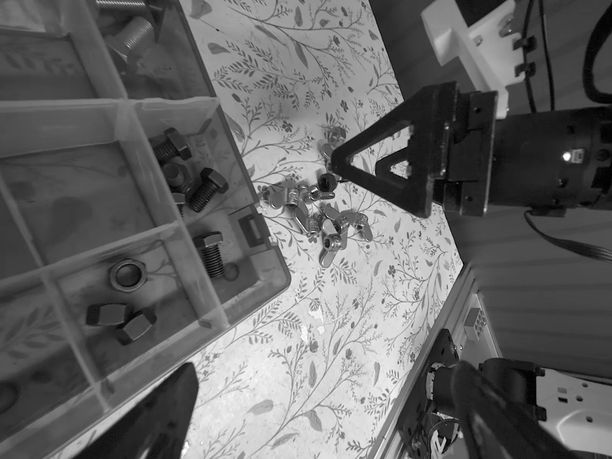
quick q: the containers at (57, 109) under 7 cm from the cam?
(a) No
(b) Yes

(a)

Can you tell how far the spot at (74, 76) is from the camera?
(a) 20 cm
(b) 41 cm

(a)

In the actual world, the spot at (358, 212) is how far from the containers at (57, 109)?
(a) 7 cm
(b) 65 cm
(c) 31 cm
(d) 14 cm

(c)

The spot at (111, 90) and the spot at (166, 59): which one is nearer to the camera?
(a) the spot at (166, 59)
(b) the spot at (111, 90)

(b)

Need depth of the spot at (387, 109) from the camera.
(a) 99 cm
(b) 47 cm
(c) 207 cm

(b)

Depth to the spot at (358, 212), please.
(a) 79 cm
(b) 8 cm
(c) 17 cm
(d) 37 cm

(d)

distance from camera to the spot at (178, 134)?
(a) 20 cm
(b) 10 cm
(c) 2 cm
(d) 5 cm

(a)

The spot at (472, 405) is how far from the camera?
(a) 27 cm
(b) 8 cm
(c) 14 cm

(b)

